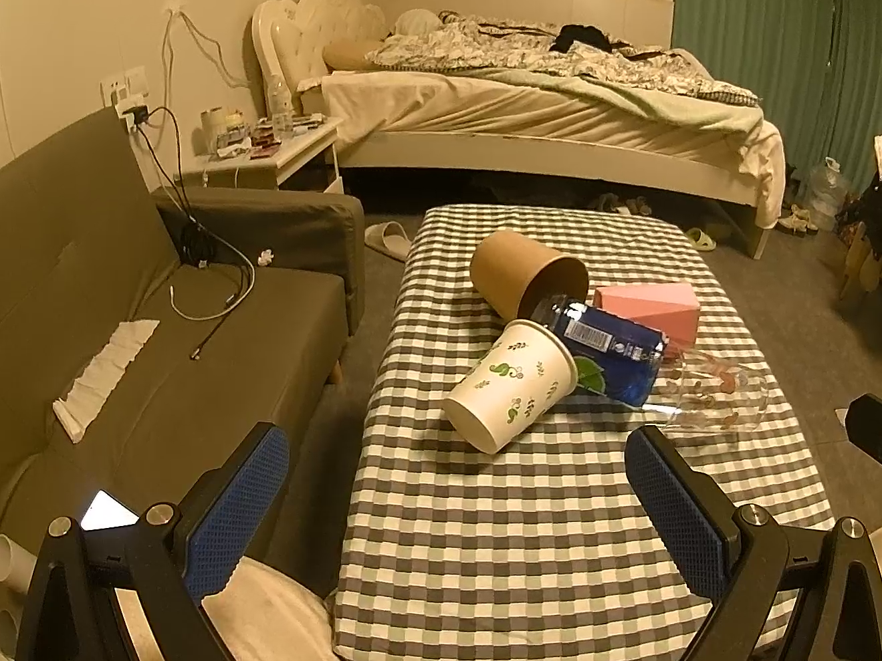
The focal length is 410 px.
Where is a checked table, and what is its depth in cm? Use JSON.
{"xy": [538, 555], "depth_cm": 22.5}
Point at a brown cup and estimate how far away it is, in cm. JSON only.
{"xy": [525, 275], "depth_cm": 33.2}
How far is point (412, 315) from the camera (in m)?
0.401
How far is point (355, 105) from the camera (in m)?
1.343
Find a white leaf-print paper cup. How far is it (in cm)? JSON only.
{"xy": [511, 385], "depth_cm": 26.7}
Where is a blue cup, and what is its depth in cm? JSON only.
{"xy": [612, 351], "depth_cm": 28.7}
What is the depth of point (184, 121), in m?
0.949
